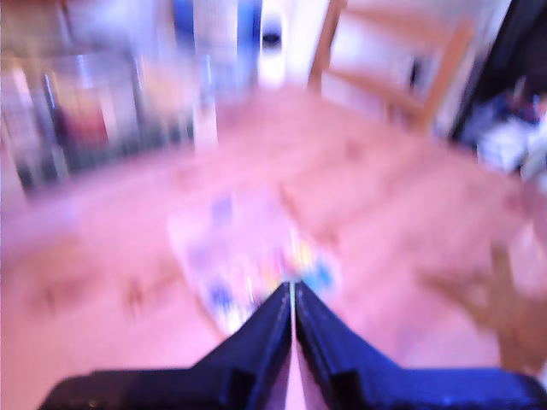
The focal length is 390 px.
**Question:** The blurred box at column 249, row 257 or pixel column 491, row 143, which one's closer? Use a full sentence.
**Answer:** Of the blurred box at column 249, row 257 and pixel column 491, row 143, the one nearer the lens is the blurred box at column 249, row 257.

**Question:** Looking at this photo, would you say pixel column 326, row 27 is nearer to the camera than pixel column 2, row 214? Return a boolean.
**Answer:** false

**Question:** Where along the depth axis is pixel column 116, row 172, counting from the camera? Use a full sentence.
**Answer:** Pixel column 116, row 172 has a depth from the camera of 49.9 centimeters.

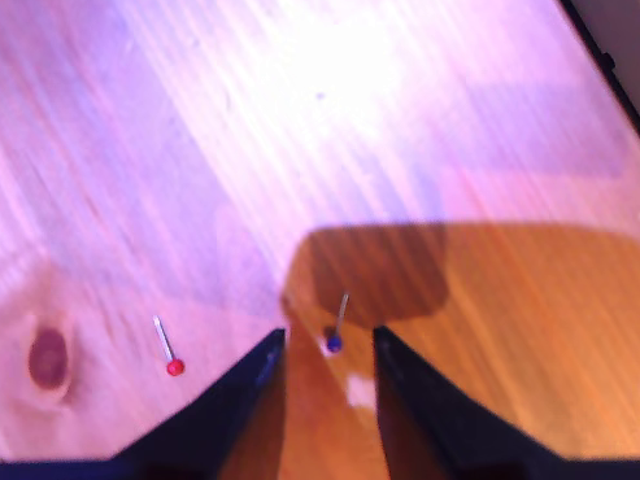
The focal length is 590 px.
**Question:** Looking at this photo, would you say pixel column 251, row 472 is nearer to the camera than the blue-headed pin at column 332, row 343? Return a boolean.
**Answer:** true

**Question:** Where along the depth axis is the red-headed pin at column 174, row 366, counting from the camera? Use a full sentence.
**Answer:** The red-headed pin at column 174, row 366 has a depth from the camera of 14.9 centimeters.

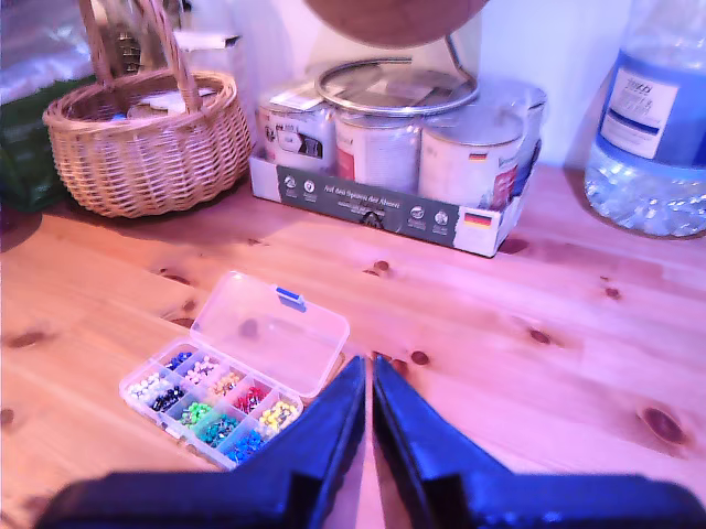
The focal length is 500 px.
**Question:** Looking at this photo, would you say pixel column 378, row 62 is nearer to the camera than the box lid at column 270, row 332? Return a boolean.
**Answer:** false

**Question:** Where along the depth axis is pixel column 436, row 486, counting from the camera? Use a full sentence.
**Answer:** Pixel column 436, row 486 has a depth from the camera of 6.7 centimeters.

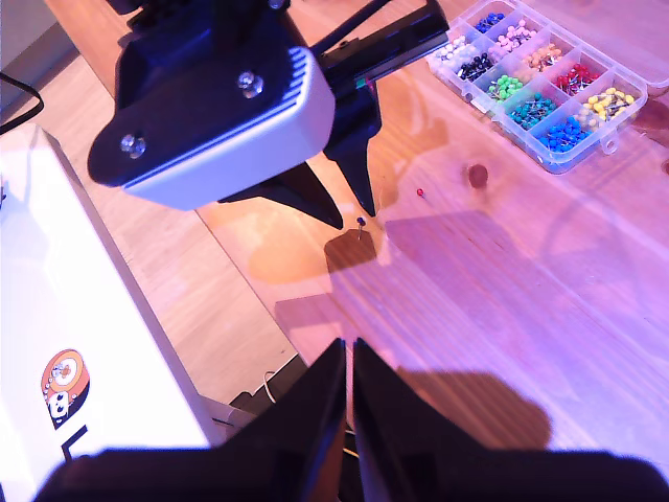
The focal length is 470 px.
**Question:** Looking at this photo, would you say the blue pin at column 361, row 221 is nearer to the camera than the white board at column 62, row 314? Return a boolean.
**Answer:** true

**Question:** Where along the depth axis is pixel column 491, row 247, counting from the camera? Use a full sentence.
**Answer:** Pixel column 491, row 247 has a depth from the camera of 26.6 centimeters.

